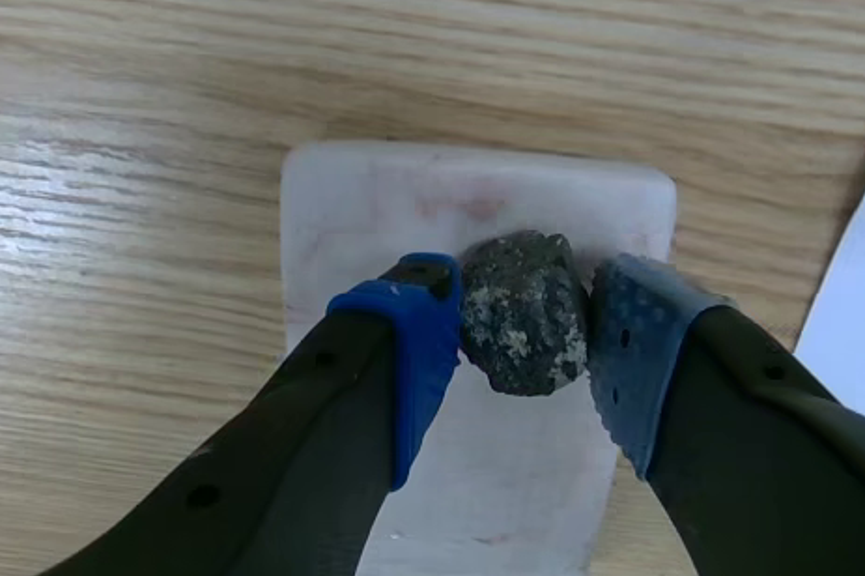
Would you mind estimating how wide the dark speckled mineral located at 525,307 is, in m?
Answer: 0.022
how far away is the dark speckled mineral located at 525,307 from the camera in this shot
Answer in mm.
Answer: 127
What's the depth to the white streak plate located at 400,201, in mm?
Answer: 121
